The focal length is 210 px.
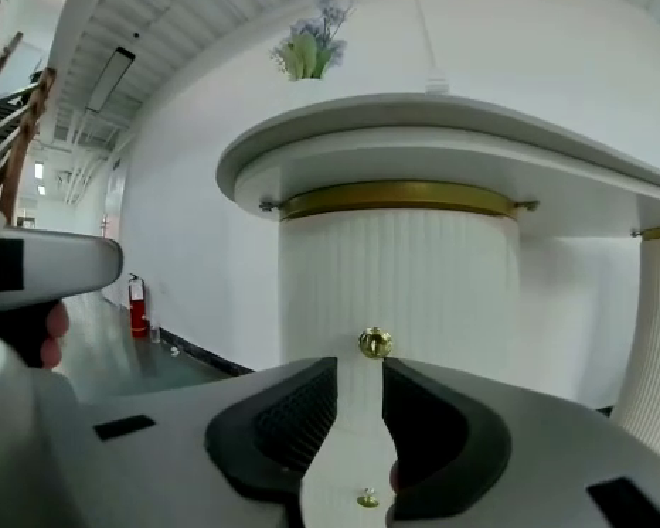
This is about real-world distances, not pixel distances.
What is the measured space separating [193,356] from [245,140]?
1456 millimetres

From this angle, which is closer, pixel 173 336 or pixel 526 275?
pixel 526 275

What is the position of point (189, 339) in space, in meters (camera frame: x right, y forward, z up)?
(-0.891, 1.210, -0.472)

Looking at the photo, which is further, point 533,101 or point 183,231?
point 183,231

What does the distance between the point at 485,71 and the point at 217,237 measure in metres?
1.434

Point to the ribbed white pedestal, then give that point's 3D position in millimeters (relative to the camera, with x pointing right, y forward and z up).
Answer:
(458, 264), at (110, 164, -1)

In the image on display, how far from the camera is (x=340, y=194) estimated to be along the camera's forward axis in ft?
0.638

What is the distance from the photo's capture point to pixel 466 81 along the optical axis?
0.545m

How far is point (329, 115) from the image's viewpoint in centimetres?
12.1

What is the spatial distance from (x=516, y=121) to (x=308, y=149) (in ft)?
0.485

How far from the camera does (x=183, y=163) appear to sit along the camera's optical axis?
4.117 feet

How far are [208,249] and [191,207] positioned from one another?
0.332 m

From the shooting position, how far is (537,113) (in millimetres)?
442

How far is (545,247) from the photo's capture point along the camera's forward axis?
1.514 ft

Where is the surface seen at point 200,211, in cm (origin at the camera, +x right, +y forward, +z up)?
(-75.6, 113.9, 29.3)

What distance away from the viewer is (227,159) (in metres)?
0.186

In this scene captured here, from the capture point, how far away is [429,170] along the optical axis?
0.487ft

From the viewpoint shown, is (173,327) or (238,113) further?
(173,327)
